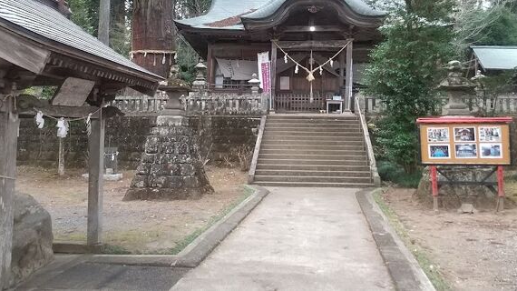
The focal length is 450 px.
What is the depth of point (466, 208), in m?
8.242
